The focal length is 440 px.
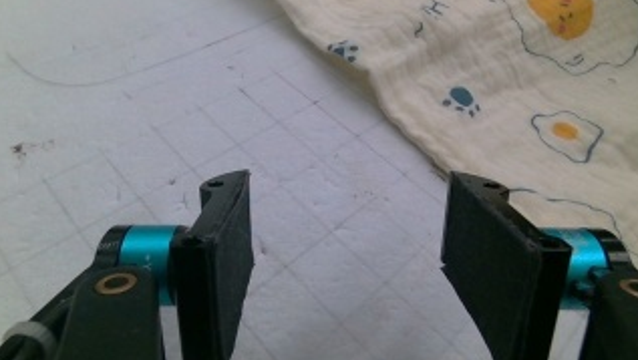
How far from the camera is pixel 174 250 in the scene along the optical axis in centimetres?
7.0

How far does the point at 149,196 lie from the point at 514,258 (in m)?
0.108

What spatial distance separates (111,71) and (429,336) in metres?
0.154

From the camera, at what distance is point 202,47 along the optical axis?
7.60 inches

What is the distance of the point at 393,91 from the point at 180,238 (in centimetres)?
13.8

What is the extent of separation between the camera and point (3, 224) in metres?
0.123

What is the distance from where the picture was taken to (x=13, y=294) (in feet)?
0.364

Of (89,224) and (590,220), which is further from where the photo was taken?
(590,220)

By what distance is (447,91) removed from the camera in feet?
0.650

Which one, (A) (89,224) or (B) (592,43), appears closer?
(A) (89,224)

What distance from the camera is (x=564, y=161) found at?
18.3 cm

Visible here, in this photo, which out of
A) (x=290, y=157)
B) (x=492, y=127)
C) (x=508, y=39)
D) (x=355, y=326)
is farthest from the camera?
(x=508, y=39)

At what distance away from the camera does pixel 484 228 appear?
84 millimetres

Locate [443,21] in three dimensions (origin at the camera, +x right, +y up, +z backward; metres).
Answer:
(0.059, 0.076, -0.210)

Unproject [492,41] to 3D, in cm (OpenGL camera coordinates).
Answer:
(8.5, 6.8, -21.8)

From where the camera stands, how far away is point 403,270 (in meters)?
0.137

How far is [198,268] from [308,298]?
6.1cm
